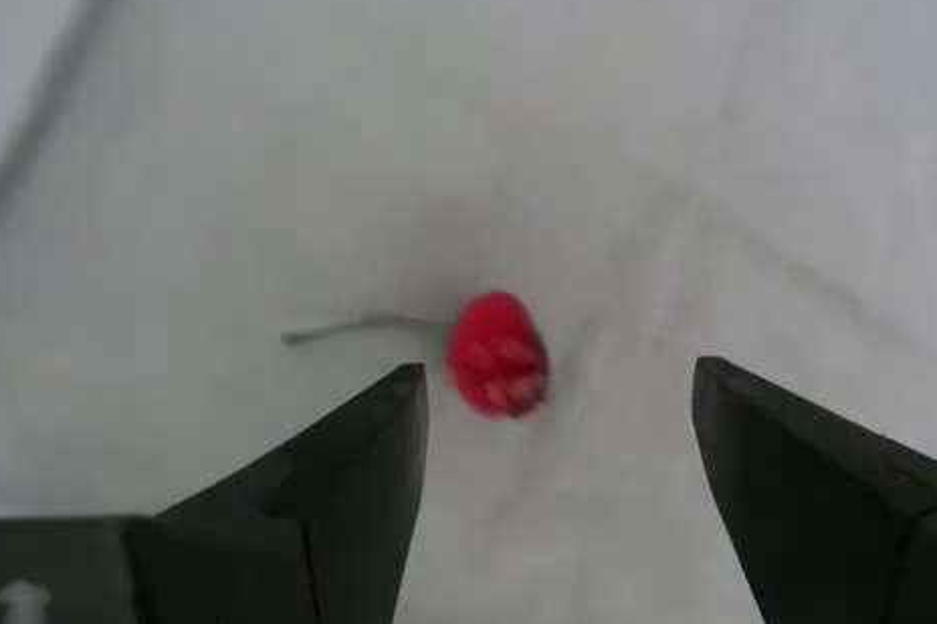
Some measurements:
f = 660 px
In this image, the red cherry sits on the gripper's left.
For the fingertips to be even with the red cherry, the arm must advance 0.016 m.
